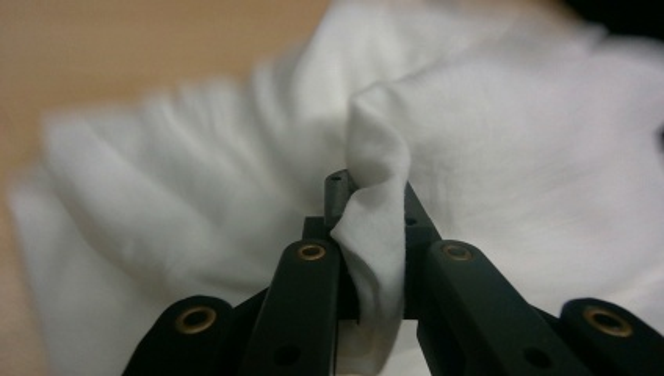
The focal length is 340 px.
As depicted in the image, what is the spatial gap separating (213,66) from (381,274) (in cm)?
17.3

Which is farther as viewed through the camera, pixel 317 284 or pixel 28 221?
pixel 28 221

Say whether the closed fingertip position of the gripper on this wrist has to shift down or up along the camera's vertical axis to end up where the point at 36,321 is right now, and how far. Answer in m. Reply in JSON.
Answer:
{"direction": "down", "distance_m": 0.037}

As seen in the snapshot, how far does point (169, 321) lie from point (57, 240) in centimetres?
9.3

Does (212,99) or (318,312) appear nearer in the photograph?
(318,312)

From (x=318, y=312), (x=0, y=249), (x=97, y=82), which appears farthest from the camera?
(x=97, y=82)

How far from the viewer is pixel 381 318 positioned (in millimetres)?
80

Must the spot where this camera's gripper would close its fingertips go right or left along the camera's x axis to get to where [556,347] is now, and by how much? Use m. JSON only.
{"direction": "right", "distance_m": 0.026}

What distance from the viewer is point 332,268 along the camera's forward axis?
70 mm

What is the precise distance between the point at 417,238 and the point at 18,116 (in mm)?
174

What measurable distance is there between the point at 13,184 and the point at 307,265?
0.437 ft

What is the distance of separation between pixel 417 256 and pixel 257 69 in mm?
169

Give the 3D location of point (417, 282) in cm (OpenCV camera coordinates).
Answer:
(2.1, 2.3, 8.2)

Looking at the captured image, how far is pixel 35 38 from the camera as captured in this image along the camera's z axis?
17.2 centimetres

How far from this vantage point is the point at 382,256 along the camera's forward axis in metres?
0.08

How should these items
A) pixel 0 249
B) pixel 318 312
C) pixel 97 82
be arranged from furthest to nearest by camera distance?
pixel 97 82 → pixel 0 249 → pixel 318 312

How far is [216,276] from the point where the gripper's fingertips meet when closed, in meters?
0.07

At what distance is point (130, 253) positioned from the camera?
0.401 feet

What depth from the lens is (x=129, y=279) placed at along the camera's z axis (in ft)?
0.40

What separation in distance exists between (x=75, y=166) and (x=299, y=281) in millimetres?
119

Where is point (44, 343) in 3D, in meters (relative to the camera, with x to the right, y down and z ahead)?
(-0.095, 0.051, 0.111)

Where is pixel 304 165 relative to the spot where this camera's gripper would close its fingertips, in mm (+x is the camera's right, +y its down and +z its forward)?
(-24, -20, 66)

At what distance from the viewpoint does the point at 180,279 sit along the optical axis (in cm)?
13.0

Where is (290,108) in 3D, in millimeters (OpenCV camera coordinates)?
(-24, -45, 193)

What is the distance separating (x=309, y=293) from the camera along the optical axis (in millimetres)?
64

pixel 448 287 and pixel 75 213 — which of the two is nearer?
pixel 448 287

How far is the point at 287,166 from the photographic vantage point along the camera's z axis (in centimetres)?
17.7
